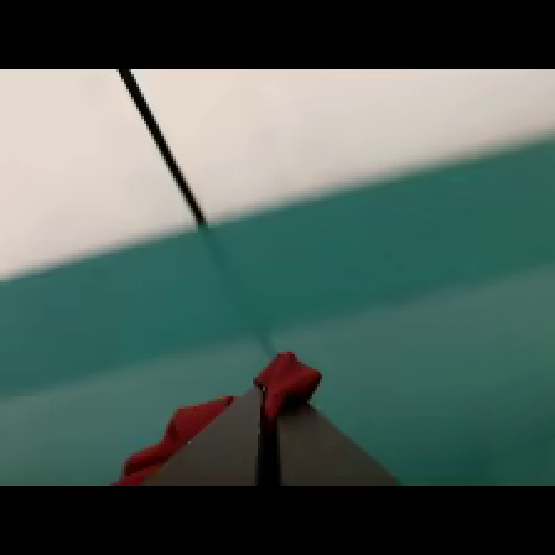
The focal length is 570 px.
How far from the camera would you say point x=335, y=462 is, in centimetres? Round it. 11
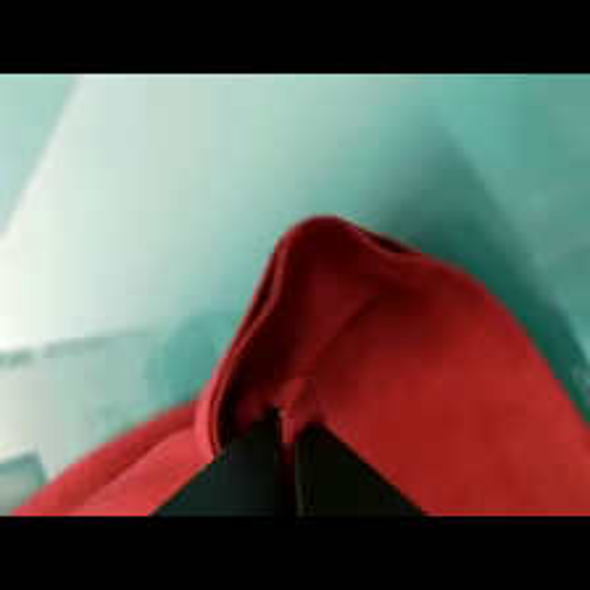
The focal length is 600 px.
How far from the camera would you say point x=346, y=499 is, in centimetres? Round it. 11
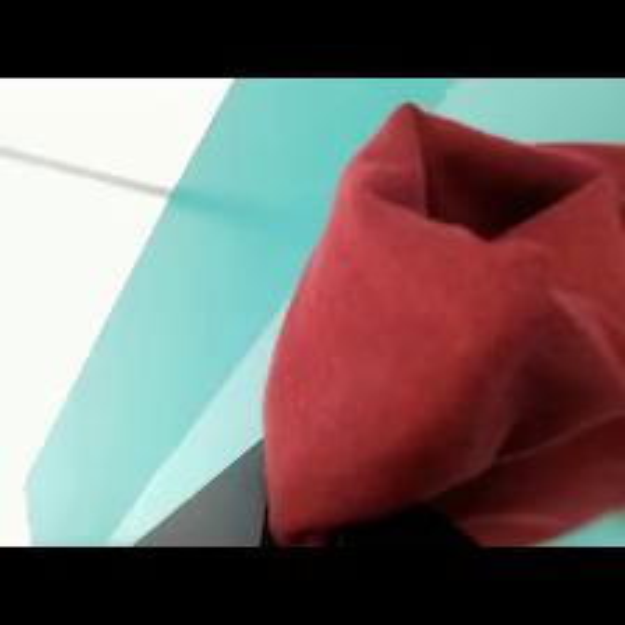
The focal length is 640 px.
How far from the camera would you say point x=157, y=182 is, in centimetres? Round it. 95
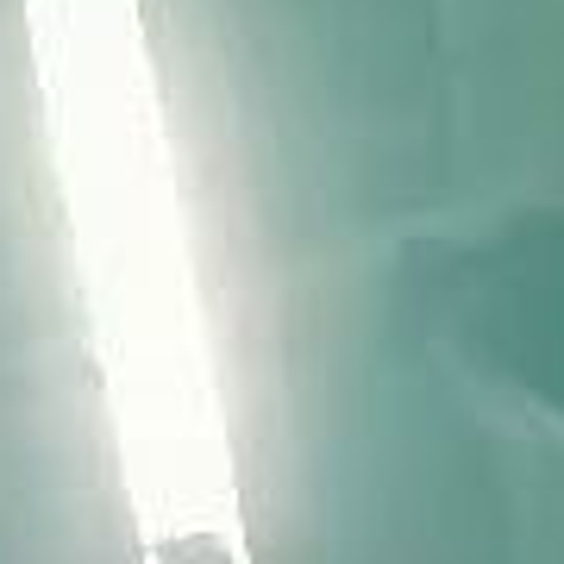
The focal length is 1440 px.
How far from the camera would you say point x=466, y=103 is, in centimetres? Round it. 24
